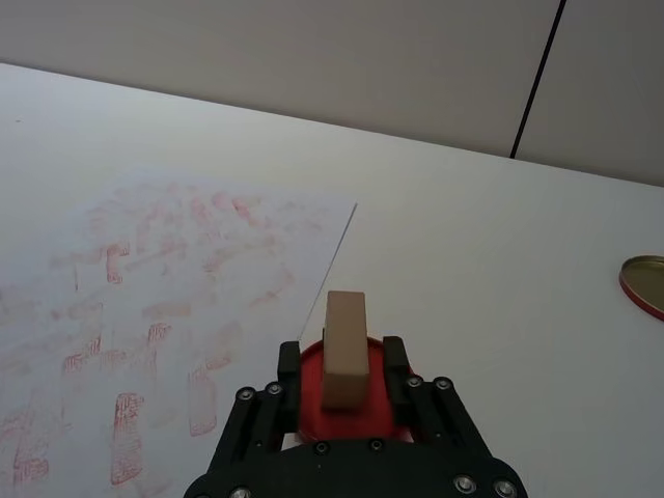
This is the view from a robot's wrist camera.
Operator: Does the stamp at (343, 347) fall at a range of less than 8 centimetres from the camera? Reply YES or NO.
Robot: NO
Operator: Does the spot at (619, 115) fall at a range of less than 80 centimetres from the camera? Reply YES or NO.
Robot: YES
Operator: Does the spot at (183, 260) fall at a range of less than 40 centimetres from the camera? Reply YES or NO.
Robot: YES
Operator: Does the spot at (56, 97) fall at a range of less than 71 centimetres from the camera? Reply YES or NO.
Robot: YES
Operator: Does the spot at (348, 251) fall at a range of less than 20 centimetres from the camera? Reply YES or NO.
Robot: NO
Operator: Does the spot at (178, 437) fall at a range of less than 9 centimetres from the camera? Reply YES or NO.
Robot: NO
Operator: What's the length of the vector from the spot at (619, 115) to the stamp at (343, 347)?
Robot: 39.8 centimetres
